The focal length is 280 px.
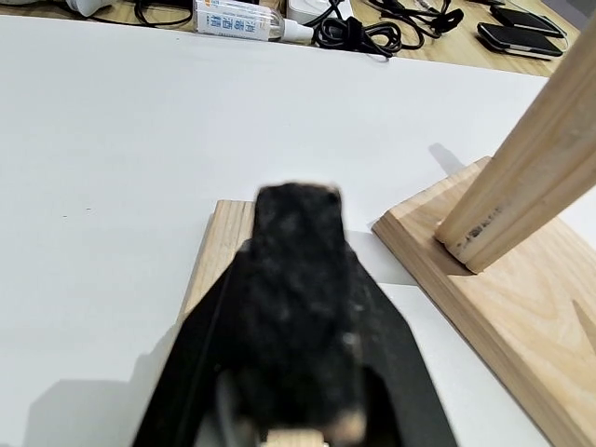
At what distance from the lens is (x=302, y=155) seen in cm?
24.8

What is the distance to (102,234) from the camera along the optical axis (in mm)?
177

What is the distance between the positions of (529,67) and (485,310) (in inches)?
20.38

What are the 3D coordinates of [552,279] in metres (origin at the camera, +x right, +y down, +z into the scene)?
(0.180, 0.035, 0.198)

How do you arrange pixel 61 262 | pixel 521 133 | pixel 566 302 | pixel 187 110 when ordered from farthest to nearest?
pixel 187 110
pixel 566 302
pixel 61 262
pixel 521 133

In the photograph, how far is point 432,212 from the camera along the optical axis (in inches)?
8.20

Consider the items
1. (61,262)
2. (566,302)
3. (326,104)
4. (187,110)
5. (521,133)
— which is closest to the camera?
(521,133)

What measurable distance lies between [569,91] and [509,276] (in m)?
0.14

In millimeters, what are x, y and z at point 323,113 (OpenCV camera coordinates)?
(28, -118, 284)

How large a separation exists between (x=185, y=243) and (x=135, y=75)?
0.18 meters

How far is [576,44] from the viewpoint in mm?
88

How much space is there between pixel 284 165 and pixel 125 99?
0.481 feet

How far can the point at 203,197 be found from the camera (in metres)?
0.20

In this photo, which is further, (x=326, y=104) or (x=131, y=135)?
(x=326, y=104)

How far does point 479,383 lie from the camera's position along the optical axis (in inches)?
6.84

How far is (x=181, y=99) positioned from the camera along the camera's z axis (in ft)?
0.83

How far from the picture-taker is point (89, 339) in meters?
0.15

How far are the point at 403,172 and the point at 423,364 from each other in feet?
0.75

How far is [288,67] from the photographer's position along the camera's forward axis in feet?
1.03

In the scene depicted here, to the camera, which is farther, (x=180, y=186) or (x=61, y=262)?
(x=180, y=186)

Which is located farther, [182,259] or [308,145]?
[308,145]

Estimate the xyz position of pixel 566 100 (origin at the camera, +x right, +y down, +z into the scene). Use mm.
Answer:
(94, -45, 96)

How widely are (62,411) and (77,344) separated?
1.18 inches
